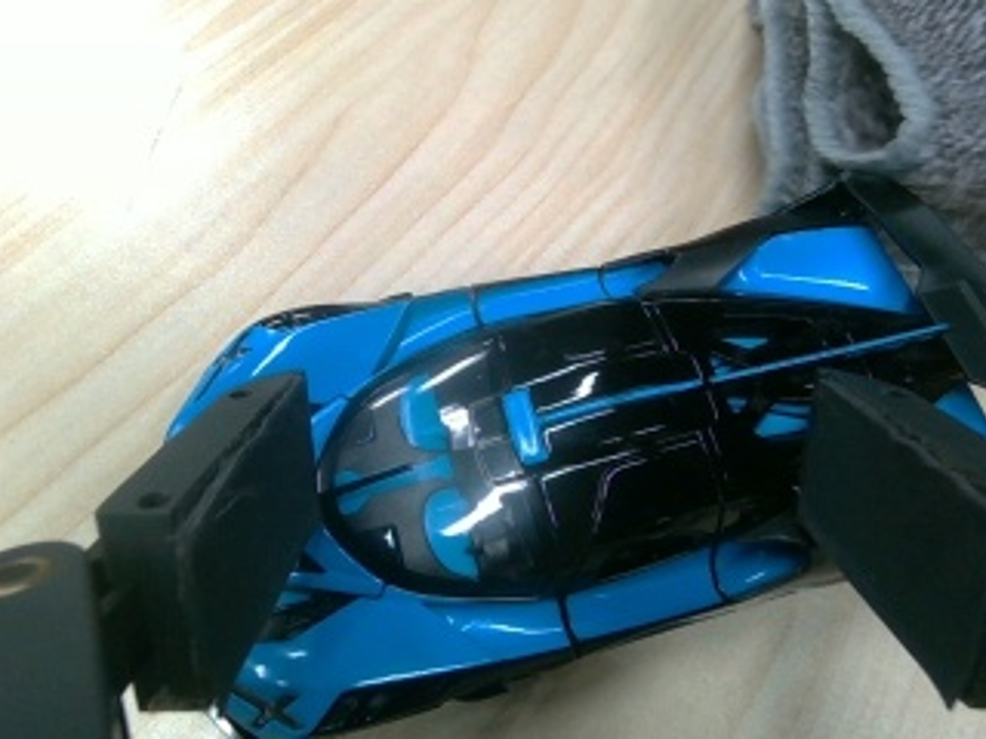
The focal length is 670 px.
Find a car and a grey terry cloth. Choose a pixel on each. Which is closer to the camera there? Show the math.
Car: pixel (559, 423), depth: about 9.9 cm
Grey terry cloth: pixel (965, 96), depth: about 13.0 cm
Depths: 9.9 < 13.0
Closer to the camera: car
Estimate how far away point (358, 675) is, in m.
0.092
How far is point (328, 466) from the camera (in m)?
0.105
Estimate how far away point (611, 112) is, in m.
0.174
